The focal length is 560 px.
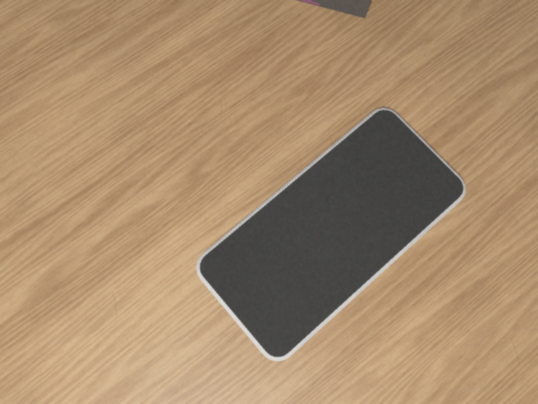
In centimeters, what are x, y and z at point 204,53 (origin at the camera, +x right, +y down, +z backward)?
(-4.2, -9.8, -36.8)

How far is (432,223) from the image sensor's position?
0.330 meters

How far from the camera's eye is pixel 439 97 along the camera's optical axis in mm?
361

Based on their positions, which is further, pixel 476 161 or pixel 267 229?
pixel 476 161

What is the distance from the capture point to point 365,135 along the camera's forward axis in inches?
13.56

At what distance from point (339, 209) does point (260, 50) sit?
4.72 inches

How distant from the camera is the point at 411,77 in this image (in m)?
0.364

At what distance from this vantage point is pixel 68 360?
0.315 meters

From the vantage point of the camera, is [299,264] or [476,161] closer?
[299,264]

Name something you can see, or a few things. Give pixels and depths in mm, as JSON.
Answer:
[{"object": "phone", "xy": [329, 232], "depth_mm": 328}]

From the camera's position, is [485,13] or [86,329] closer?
[86,329]

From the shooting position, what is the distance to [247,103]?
0.358m

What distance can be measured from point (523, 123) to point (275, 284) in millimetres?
190

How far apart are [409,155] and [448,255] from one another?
64mm

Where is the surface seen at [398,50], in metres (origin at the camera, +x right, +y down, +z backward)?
(0.086, -0.100, -0.370)

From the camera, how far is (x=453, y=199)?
1.097 feet

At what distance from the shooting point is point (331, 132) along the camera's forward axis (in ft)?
1.160
